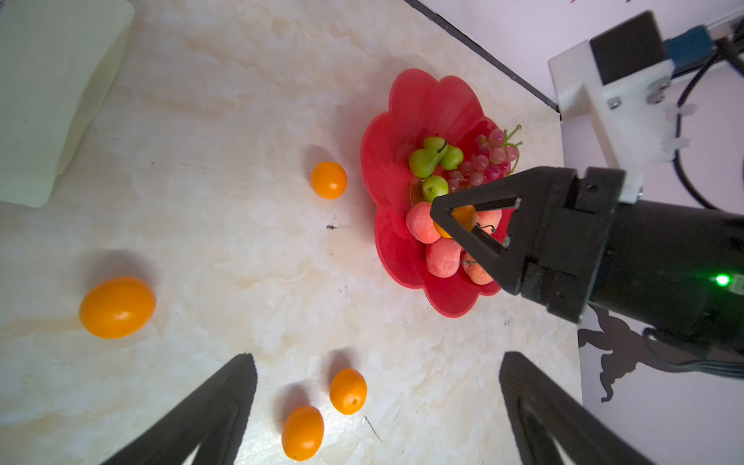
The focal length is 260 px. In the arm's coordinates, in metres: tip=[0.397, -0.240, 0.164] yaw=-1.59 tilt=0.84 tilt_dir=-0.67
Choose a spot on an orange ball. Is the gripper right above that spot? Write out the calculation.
Orange ball: at (464, 217)
Spot straight below the gripper: (271, 314)
Gap right in the image ≈ 0.102 m
Gap up in the image ≈ 0.069 m
Image right, in the arm's axes = (cos(yaw), sin(yaw)) = (cos(-1.59), sin(-1.59)) = (-0.019, -1.000)
Image up, in the arm's axes = (-sin(yaw), cos(yaw)) = (1.000, -0.019)
Move = gap right · image right + gap up · image up = 0.102 · (-0.019, -1.000) + 0.069 · (1.000, -0.019) = (0.067, -0.103) m
Goal = tip + move = (0.397, -0.240) + (0.067, -0.103) = (0.464, -0.343) m
Length of the move = √(0.067² + (-0.103)²) = 0.123 m
Lined up (within 0.02 m)? 0.123 ≥ 0.02, so no
